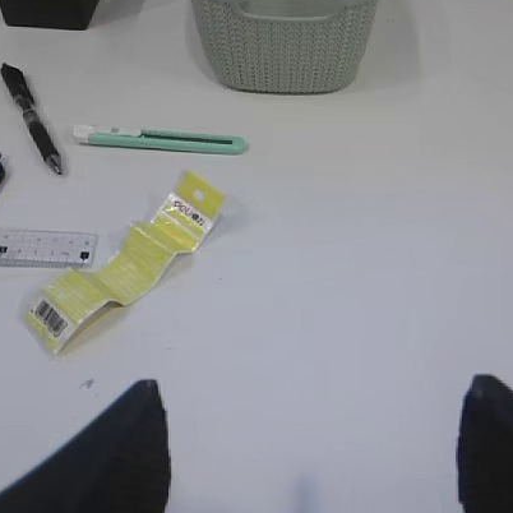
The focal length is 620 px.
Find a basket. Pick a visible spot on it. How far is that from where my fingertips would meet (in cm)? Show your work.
Where the fingertips would meet: at (310, 396), depth ≈ 12.1 cm
Basket: at (272, 36), depth ≈ 47.7 cm
Forward = object depth - fingertip depth = 47.7 - 12.1 = 35.6 cm
Right of the fingertips ≈ -3.3 cm
Down from the fingertips ≈ -19.9 cm
Straight-line distance = sqrt(forward^2 + right^2 + down^2) = sqrt(35.6^2 + (-3.3)^2 + (-19.9)^2) = 40.9 cm
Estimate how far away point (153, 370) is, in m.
0.37
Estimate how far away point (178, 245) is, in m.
0.42
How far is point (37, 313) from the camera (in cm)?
37.9
